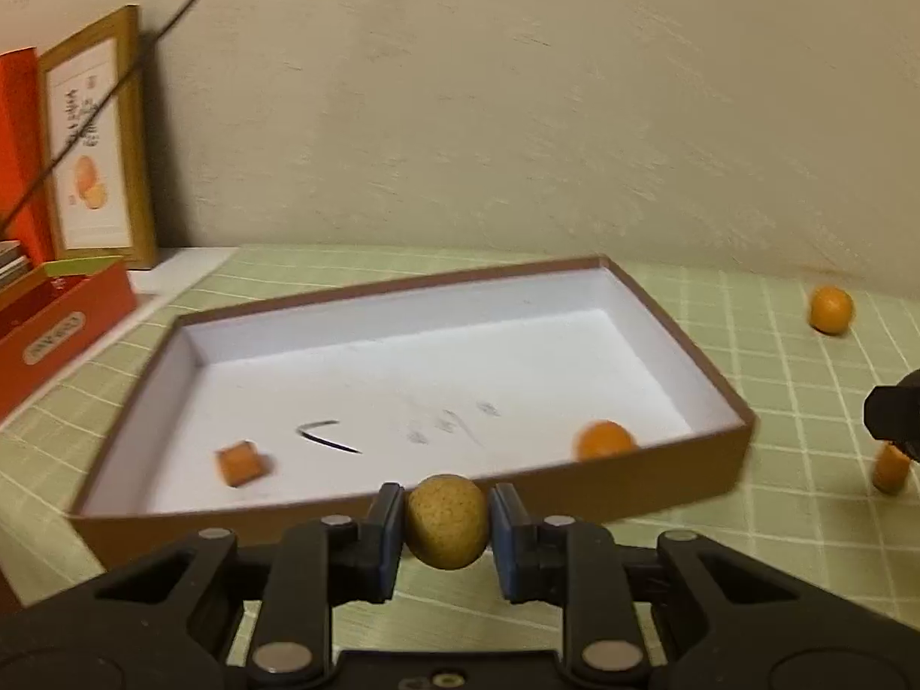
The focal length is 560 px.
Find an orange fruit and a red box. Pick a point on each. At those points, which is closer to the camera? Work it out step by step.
Orange fruit: at (603, 439), depth ~ 25.8 cm
Red box: at (1, 351), depth ~ 36.4 cm
Depths: 25.8 < 36.4
Answer: orange fruit
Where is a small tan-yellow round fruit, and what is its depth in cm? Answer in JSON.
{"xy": [444, 510], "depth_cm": 13.5}
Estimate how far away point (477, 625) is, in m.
0.209
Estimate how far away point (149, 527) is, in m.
0.217
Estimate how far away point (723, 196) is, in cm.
45.9
